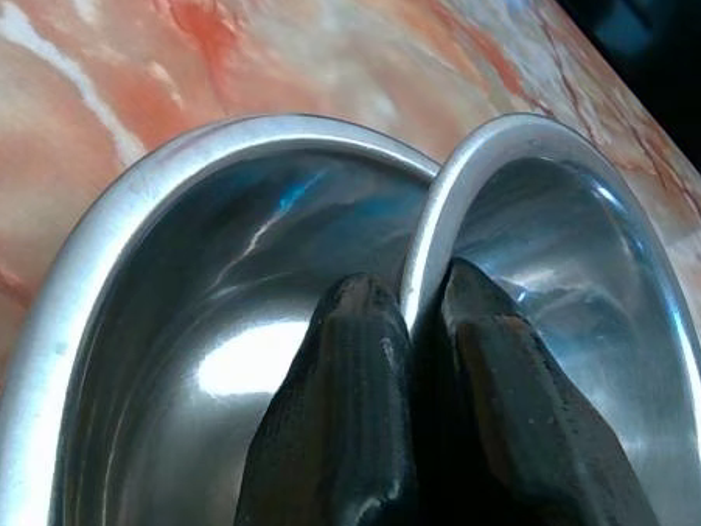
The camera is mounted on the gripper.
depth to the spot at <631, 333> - 16.6 centimetres
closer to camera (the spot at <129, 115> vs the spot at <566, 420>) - the spot at <566, 420>
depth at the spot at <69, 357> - 9.3 centimetres
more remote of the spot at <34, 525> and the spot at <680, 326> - the spot at <680, 326>
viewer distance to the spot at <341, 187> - 15.6 centimetres
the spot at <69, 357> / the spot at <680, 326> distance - 14.5 centimetres
